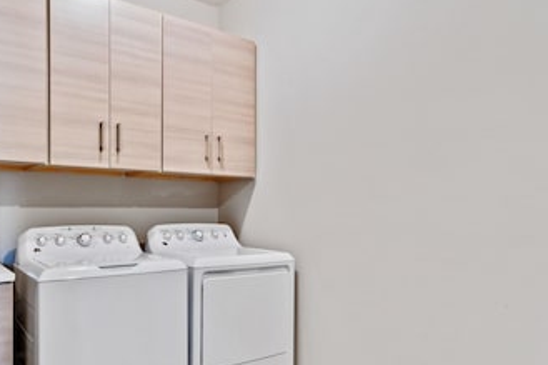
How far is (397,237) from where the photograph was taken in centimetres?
222

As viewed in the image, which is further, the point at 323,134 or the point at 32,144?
the point at 323,134

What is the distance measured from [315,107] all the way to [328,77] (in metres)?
0.18

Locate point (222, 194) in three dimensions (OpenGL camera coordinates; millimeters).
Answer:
(-396, -92, -3429)

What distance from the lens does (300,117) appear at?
2.78 m

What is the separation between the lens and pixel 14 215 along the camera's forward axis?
8.22 feet

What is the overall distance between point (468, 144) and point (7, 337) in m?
2.10

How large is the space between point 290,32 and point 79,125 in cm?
136

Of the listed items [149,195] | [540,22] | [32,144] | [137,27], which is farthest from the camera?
[149,195]

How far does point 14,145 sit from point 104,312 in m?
0.91

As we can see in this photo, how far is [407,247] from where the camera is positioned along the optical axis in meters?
2.17

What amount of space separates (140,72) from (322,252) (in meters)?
1.42

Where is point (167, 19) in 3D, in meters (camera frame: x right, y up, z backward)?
(-0.63, 0.95, -2.72)

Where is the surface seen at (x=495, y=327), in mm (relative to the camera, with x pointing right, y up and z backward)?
(858, -572, -1866)

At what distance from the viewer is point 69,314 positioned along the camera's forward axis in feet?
6.17

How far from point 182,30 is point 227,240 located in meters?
1.34

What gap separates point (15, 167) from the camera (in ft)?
8.07

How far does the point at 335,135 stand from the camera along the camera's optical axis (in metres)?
2.55

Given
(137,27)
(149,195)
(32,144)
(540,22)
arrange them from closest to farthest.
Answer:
(540,22)
(32,144)
(137,27)
(149,195)

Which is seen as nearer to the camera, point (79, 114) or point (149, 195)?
point (79, 114)

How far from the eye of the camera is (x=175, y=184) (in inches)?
126

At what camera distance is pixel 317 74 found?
2.68 m
